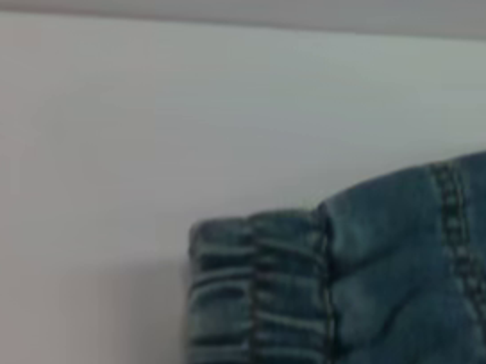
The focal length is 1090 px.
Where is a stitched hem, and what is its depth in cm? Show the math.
Pixel: (259, 307)
Opposite edges: (188, 329), (333, 329)
Span in pixels = 333 - 188 = 145 px
Actual span ~ 4.1 cm
Depth = focal length * actual span / span in pixels = 1090 * 4.1 / 145 = 30.8 cm
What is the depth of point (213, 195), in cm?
37.4
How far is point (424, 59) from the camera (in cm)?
45.9
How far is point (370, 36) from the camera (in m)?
0.47
